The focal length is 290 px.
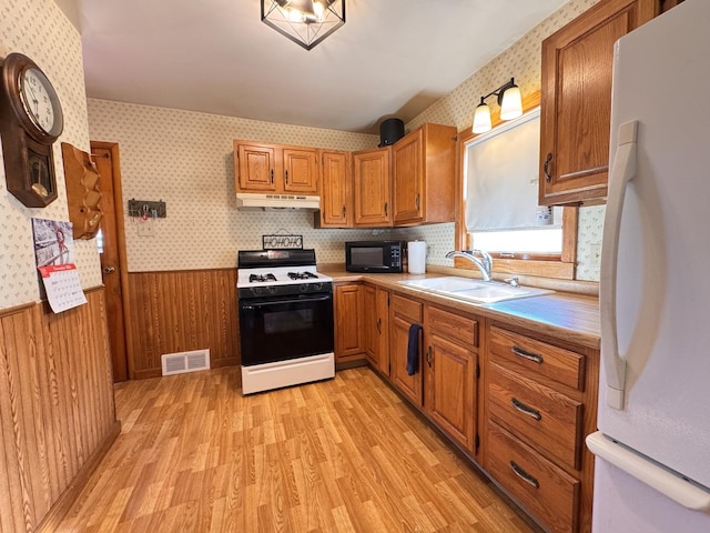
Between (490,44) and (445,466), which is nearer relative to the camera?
(445,466)

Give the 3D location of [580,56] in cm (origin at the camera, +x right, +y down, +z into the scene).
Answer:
(92, -85, 119)

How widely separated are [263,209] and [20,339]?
6.73 feet

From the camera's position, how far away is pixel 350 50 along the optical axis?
6.28 ft

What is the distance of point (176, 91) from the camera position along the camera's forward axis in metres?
2.41

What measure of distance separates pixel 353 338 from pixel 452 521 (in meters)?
1.61

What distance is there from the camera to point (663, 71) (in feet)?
2.07

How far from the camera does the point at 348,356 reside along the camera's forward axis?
9.04 feet

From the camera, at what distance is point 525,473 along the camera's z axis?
120 cm

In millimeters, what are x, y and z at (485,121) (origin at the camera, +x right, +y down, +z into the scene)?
(835, -927, 1875)

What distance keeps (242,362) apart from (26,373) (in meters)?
1.27

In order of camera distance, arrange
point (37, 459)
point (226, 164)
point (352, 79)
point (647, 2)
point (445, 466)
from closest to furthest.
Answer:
point (647, 2)
point (37, 459)
point (445, 466)
point (352, 79)
point (226, 164)

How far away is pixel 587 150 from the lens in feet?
3.83

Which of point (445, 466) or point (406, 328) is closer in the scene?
point (445, 466)

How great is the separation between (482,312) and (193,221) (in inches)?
106

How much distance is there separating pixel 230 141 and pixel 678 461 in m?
3.42

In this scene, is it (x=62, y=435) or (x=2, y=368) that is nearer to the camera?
(x=2, y=368)

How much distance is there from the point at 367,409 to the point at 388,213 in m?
1.73

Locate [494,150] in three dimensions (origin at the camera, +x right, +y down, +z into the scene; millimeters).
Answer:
(994, -827, 2090)

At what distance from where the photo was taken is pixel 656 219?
64 cm

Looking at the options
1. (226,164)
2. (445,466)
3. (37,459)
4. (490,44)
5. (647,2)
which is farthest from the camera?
(226,164)

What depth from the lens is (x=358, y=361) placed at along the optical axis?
2.90 metres

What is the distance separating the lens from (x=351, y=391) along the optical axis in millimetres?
2402
